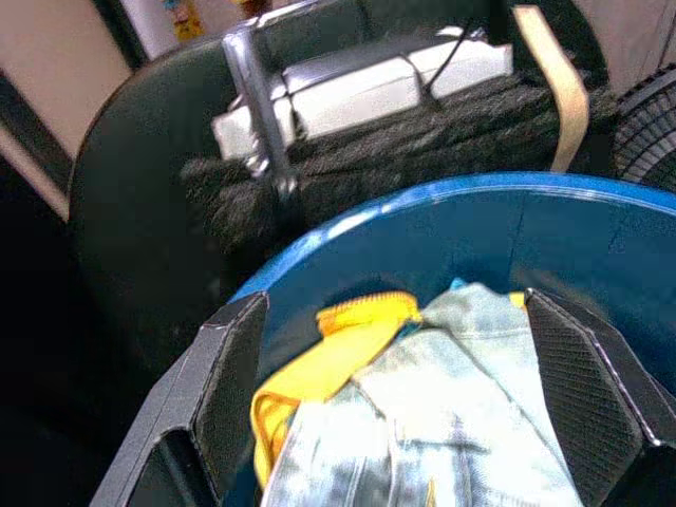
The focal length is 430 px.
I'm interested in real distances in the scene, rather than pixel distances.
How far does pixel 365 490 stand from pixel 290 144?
18.2cm

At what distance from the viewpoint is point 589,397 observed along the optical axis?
0.078 meters

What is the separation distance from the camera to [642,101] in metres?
0.415

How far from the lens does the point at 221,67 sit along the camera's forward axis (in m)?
0.265

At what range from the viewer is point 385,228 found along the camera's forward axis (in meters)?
0.242

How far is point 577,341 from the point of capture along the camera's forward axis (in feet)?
0.272

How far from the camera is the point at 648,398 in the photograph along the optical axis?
0.222ft

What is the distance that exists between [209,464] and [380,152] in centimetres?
19.5

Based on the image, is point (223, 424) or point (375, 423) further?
point (375, 423)

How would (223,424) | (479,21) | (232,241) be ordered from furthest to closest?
(479,21) → (232,241) → (223,424)

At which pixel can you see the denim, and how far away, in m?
[444,407], 0.235 m

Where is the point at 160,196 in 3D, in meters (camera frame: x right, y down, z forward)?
(-0.123, -0.039, 0.287)

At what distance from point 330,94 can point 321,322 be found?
0.135 metres

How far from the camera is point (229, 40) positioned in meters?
0.264

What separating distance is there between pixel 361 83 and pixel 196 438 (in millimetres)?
226

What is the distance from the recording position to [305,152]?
0.783 feet

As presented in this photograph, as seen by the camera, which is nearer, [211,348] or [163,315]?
[211,348]

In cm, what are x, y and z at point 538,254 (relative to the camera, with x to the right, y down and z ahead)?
(11.8, 0.0, 25.6)
